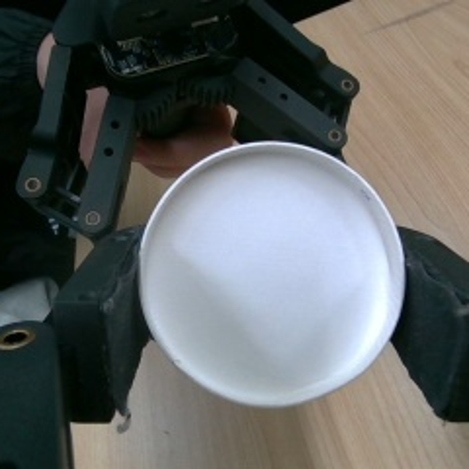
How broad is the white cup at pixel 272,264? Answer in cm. 5.1 centimetres
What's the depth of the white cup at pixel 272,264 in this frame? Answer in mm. 84 millimetres
